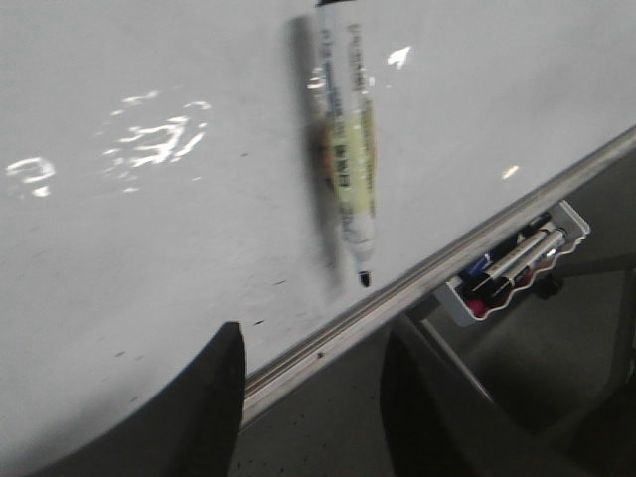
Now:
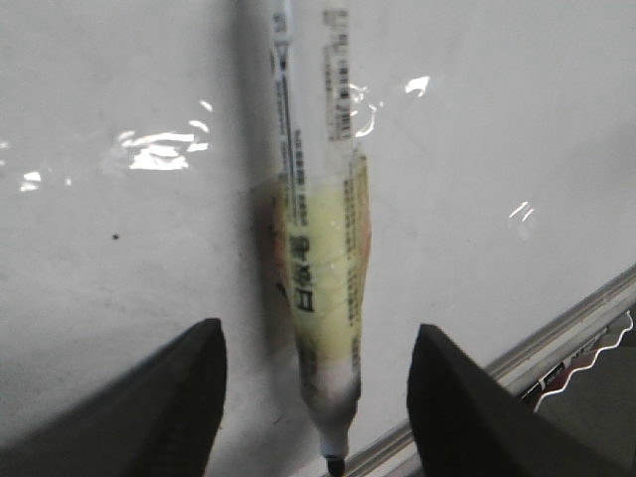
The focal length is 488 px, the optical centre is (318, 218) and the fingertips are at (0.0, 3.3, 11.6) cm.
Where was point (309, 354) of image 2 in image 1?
[347, 211]
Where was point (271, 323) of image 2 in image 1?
[322, 205]
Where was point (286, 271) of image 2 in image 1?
[332, 167]
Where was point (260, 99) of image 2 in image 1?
[311, 77]
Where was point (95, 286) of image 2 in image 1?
[236, 181]
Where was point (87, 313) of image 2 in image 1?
[232, 196]
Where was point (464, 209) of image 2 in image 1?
[432, 133]
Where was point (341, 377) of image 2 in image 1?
[365, 221]
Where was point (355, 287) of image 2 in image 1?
[370, 171]
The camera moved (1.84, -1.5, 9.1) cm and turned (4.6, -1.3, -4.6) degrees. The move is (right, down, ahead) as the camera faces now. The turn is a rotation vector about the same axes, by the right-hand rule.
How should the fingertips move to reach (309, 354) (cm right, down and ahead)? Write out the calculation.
In image 1: (347, 211)
Lens distortion: small
Without the rotation = (347, 211) rotated by (-4.6, 1.3, 4.6) degrees = (357, 253)
Shift in y = 253 - 354 = -101 px
Pixels from centre = 253 - 218 = 35 px
Depth = (focal length × move down - pixels from centre × move ahead) / shift = (488 × (-1.5) - 35 × 9.1) / (-101) = (-732 - 318.5) / (-101) = -1050.5 / (-101) = 10.4 cm
Right of the camera = (x - centre x) × depth / focal length = (309 - 318) × 10.4 / 488 = -0.2 cm
Down from the camera = (y - centre y) × depth / focal length = (354 - 218) × 10.4 / 488 = 2.9 cm
From the fingertips = (right, down, depth) - fingertips = (-0.2, 2.9, 10.4) - (0.0, 3.3, 11.6) = (-0.2, -0.4, -1.2) cm
Between the fingers? yes
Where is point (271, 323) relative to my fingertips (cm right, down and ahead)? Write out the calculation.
In image 1: (322, 205)
Lens distortion: small
Without the rotation = (322, 205) rotated by (-4.6, 1.3, 4.6) degrees = (333, 245)
Shift in y = 245 - 323 = -78 px
Pixels from centre = 245 - 218 = 27 px
Depth = (focal length × move down - pixels from centre × move ahead) / shift = (488 × (-1.5) - 27 × 9.1) / (-78) = (-732 - 245.7) / (-78) = -977.7 / (-78) = 12.5 cm
Right of the camera = (x - centre x) × depth / focal length = (271 - 318) × 12.5 / 488 = -1.2 cm
Down from the camera = (y - centre y) × depth / focal length = (323 - 218) × 12.5 / 488 = 2.7 cm
From the fingertips = (right, down, depth) - fingertips = (-1.2, 2.7, 12.5) - (0.0, 3.3, 11.6) = (-1.2, -0.6, 0.9) cm
Between the fingers? maybe
